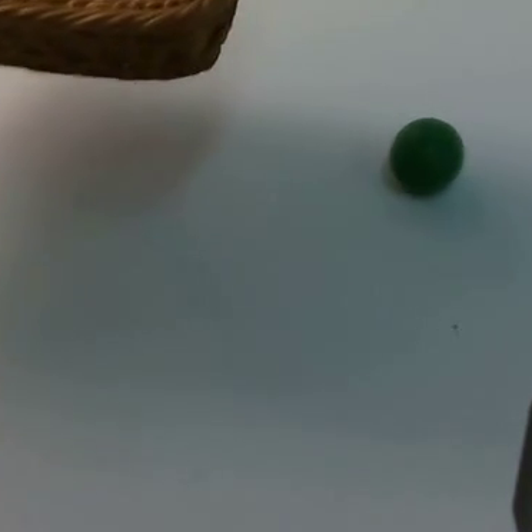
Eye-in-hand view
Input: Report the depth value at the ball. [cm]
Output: 49.1 cm or so.
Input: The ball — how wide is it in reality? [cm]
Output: Probably around 4.3 cm.
